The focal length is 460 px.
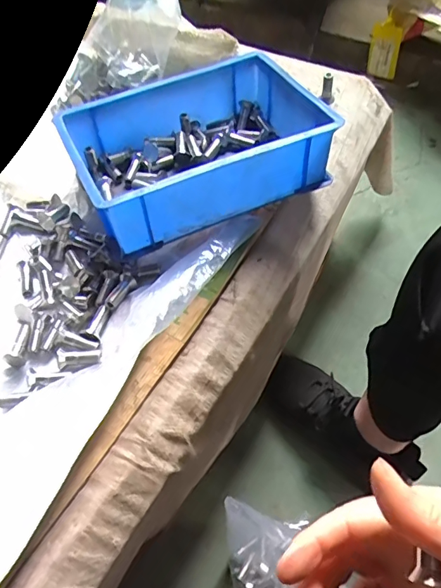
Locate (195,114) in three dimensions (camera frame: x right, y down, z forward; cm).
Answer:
(-2.9, -20.6, 53.0)

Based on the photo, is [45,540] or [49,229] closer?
[45,540]

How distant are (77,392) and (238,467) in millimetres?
347

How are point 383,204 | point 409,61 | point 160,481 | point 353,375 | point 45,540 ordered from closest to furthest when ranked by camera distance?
point 45,540 < point 160,481 < point 353,375 < point 383,204 < point 409,61

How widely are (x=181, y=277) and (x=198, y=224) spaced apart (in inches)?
3.25

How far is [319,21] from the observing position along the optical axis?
100.7cm

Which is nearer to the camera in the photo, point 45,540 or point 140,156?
point 45,540

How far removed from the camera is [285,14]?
3.341 ft

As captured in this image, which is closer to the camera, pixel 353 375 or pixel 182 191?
pixel 182 191

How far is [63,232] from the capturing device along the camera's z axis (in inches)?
18.13

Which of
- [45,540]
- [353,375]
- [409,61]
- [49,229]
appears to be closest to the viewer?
[45,540]

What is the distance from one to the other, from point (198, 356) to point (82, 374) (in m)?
0.099

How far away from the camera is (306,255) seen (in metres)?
0.498

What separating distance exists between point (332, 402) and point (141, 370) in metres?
0.284

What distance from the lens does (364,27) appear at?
3.049ft

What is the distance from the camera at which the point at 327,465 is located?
64.5cm

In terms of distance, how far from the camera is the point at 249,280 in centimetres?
44.9

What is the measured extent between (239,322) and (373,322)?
421 mm

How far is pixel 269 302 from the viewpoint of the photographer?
45.8 centimetres

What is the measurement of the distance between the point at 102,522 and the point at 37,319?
173 mm

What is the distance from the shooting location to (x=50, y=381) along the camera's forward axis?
37.7 cm

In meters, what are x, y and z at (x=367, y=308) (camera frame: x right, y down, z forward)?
(0.252, 0.024, 0.791)

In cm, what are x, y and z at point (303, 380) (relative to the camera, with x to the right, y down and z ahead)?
(12.1, 12.6, 67.4)
